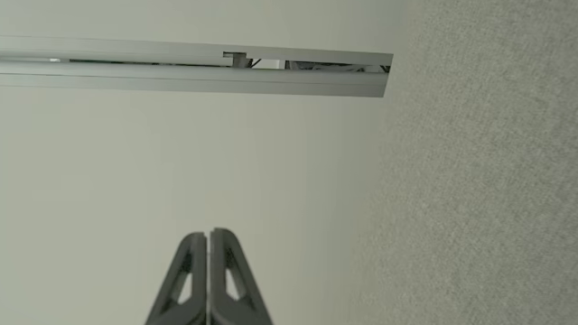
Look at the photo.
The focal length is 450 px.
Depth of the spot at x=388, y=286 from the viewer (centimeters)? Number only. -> 34.0
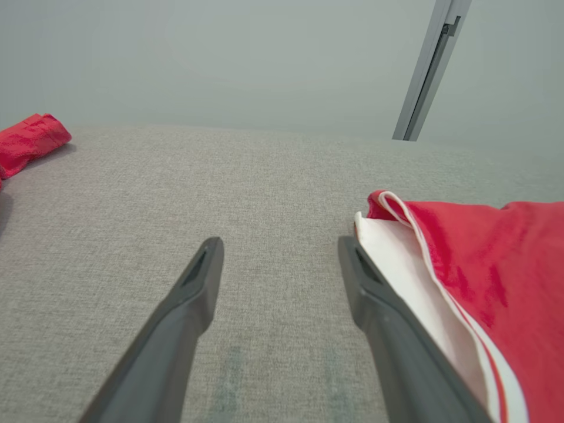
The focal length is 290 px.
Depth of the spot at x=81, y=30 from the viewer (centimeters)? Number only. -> 54.9
